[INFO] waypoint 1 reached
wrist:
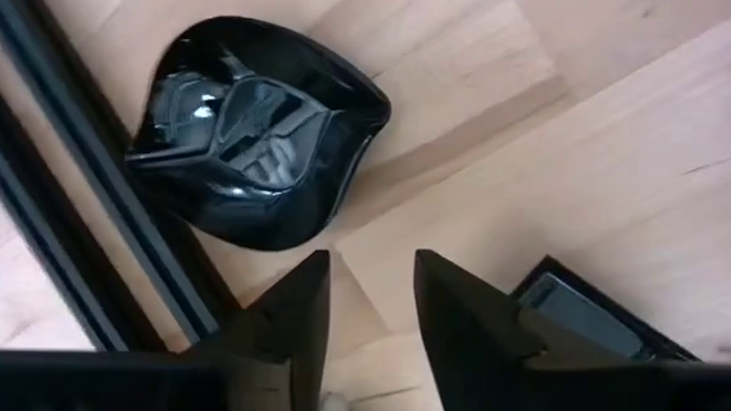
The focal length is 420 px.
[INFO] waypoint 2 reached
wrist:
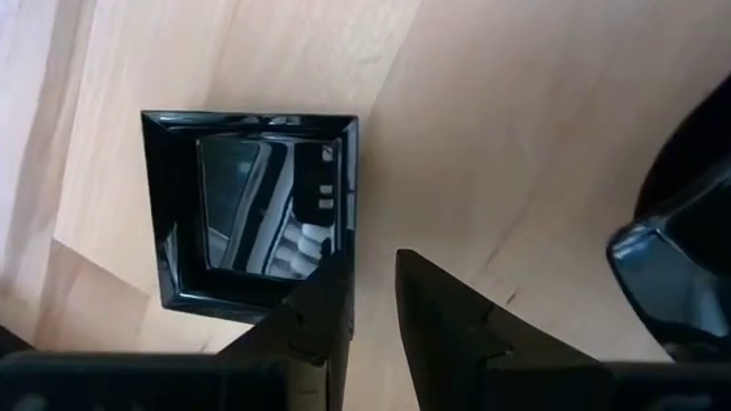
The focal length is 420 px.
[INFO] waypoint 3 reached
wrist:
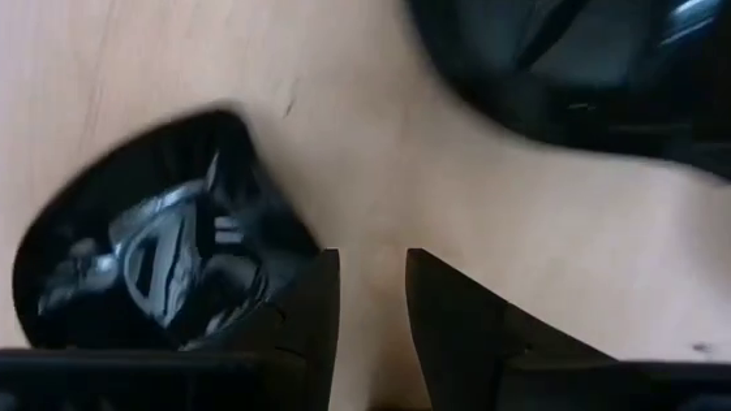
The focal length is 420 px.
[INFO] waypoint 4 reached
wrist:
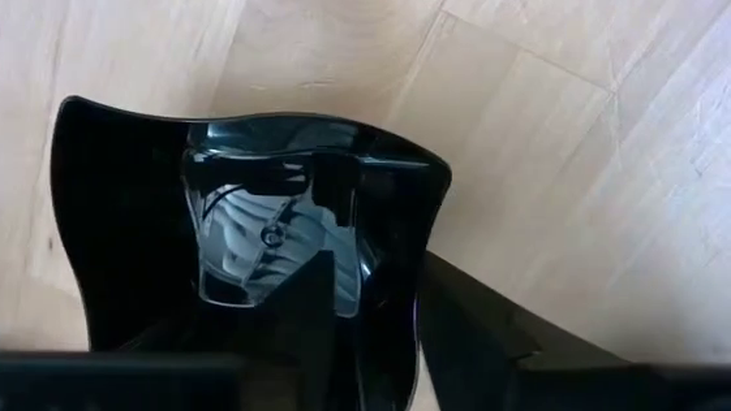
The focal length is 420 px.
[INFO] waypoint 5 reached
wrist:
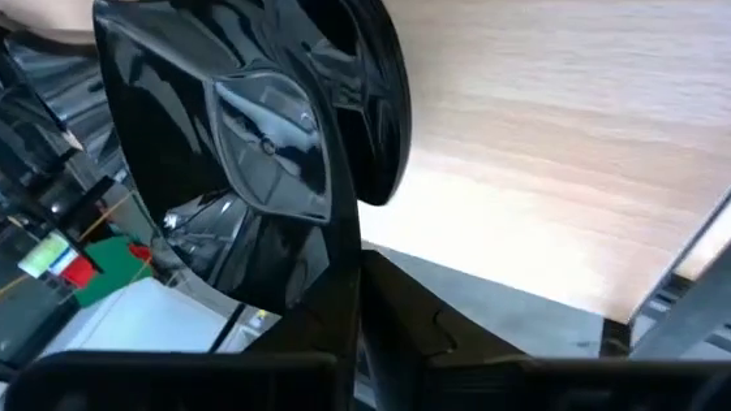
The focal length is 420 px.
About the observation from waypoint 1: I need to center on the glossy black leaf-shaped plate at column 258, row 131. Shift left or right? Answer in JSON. {"answer": "left"}
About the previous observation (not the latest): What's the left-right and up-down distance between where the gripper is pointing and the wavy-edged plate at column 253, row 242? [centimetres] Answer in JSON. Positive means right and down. {"right_cm": -2.7, "down_cm": -0.7}
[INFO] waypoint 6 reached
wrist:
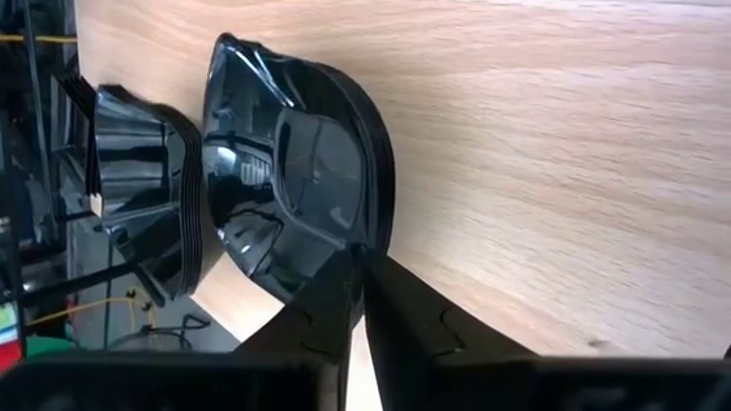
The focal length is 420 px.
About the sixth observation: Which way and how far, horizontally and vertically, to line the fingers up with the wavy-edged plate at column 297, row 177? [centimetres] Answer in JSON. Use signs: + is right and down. {"right_cm": -1.8, "down_cm": -1.3}
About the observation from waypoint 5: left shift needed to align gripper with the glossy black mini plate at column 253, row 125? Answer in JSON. {"answer": true}
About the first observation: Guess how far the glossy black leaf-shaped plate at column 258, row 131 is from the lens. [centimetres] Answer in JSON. {"answer_cm": 14.9}
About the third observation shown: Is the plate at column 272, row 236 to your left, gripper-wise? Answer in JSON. {"answer": true}
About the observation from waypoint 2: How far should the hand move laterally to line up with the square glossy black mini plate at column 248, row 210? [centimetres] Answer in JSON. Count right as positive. {"right_cm": -3.2}
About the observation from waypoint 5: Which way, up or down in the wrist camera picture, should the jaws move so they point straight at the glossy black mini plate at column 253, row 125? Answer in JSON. {"answer": "up"}
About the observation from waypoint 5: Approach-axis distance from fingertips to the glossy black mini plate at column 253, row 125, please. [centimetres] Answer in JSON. {"answer_cm": 1.9}
